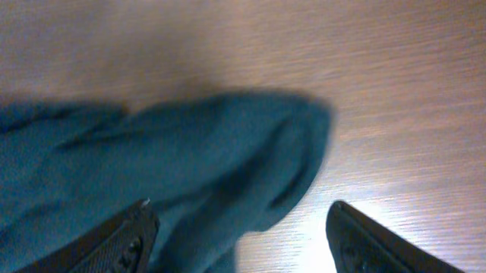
Along the gripper's pointing direction, how far is the fingertip plane from the dark fabric @ (218,155)?
0.103 m
Left/right offset of the dark fabric @ (218,155) with respect to the end effector?
0.019 m left
